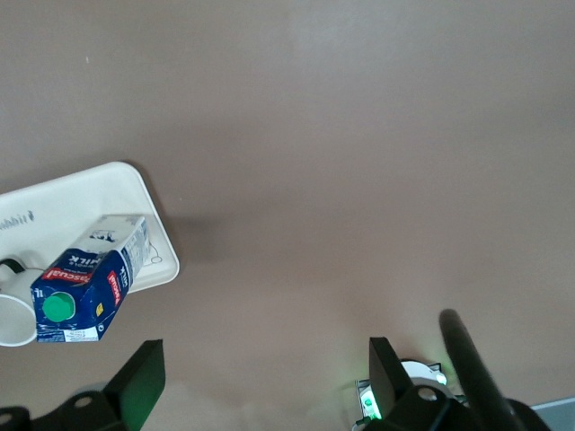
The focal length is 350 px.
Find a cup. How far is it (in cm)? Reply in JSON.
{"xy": [16, 305], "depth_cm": 53.2}
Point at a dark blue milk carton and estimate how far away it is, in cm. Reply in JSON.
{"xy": [78, 294], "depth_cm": 38.5}
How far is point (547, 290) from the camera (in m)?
0.697
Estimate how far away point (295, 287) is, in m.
0.645
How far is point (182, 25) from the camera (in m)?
0.473
